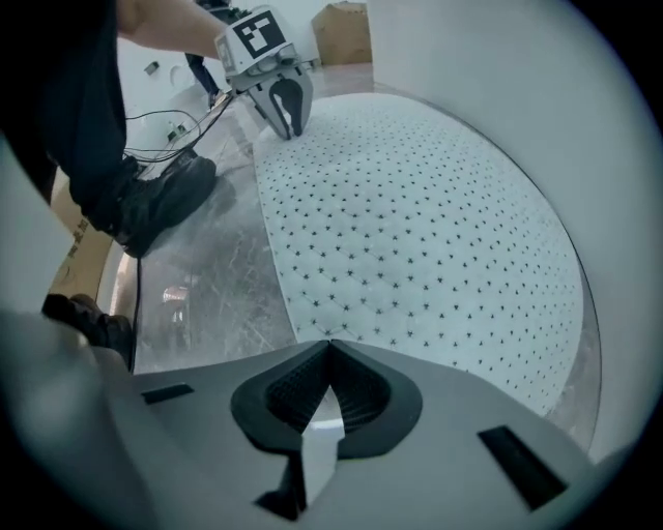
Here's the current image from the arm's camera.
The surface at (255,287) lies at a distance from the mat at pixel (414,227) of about 6.0 inches.
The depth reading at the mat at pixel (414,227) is 4.9 inches.
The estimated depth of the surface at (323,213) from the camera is 5.7 inches.
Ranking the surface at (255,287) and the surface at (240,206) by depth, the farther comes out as the surface at (240,206).
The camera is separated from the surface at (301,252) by 5.3 inches.
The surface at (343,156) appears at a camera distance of 6.7 inches.
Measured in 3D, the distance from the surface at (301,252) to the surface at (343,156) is 5.4 inches.
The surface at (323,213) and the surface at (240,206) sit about 4.6 inches from each other.
